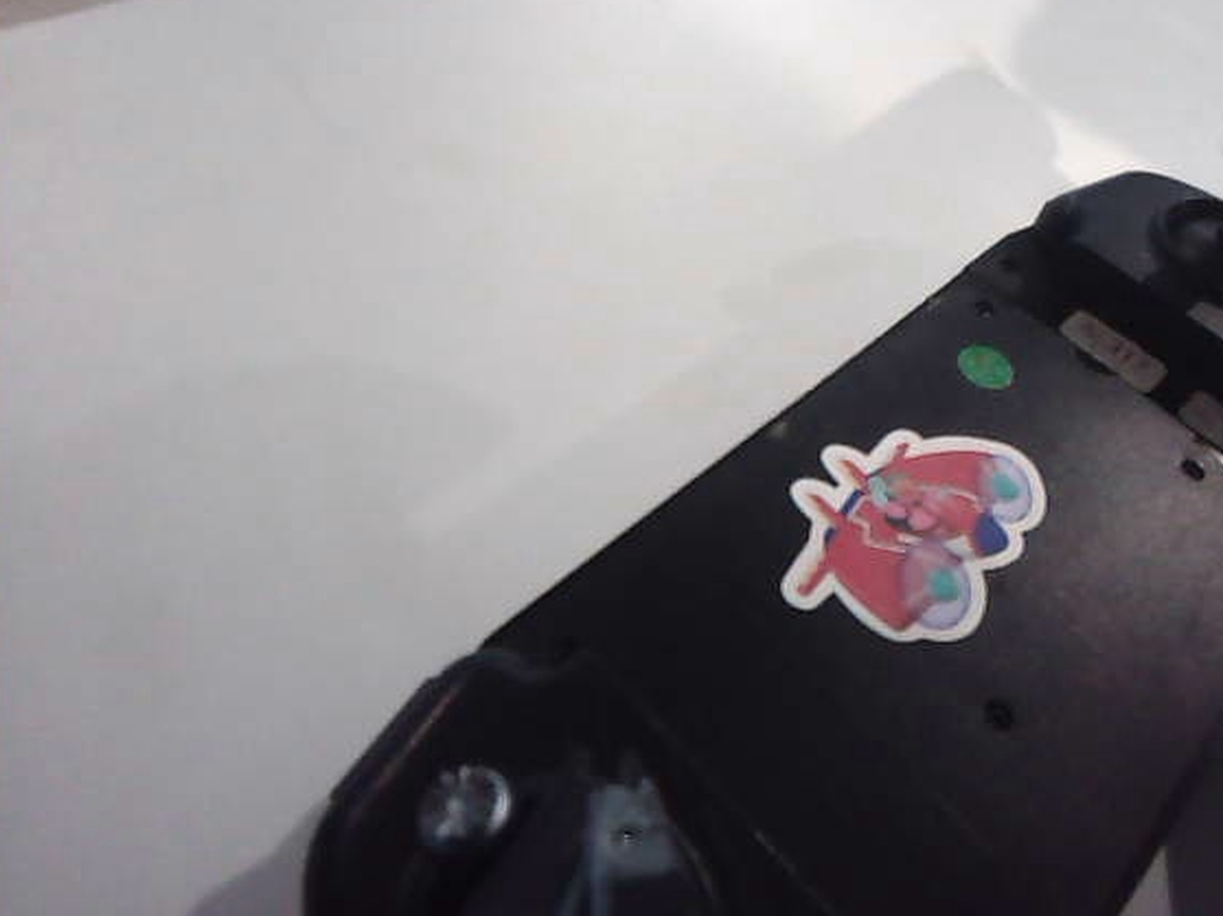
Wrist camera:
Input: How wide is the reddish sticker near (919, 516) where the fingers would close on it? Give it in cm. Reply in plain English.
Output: Edge to edge, the reddish sticker near (919, 516) spans 3.5 cm.
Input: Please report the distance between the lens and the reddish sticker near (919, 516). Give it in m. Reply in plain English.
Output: The z-distance from the camera to the reddish sticker near (919, 516) is 0.158 m.
